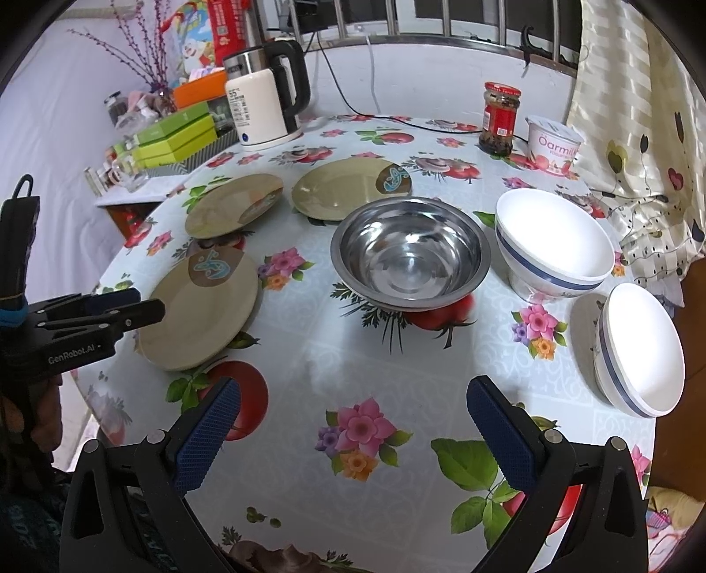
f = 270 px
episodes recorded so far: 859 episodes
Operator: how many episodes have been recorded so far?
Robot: 859 episodes have been recorded so far.
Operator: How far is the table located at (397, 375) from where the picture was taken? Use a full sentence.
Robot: The image puts the table located at (397, 375) at a depth of 0.187 metres.
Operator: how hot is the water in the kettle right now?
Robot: i can't tell the water's temperature from a photo.
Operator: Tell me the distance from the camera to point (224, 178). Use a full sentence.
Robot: Point (224, 178) appears at a camera distance of 0.428 metres.
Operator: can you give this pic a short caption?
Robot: dishes on a floral tablecloth
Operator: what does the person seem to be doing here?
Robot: they seem to be using hand-held grippers to handle or arrange dishes on a table.
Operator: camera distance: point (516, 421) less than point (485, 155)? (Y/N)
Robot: Y
